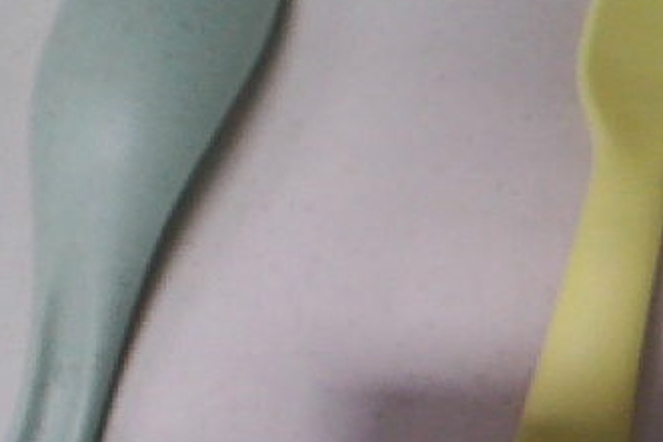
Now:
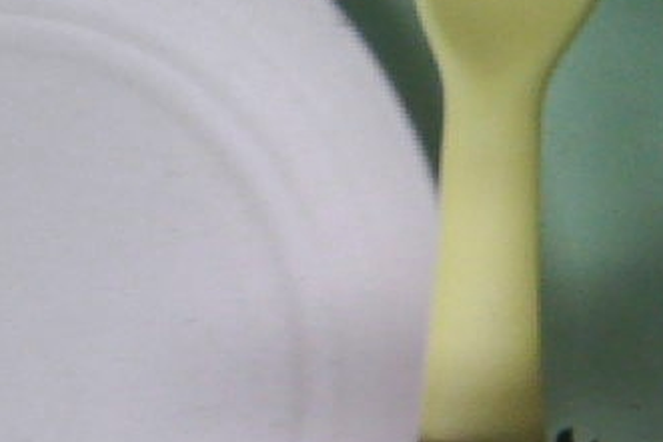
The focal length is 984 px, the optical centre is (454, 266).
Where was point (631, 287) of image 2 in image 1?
out of view
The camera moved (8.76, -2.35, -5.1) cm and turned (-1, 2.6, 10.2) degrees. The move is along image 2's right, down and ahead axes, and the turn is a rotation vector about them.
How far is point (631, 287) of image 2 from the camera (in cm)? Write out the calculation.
Match in image 1: out of view, so can't triangulate
Depth by eye: about 19.5 cm
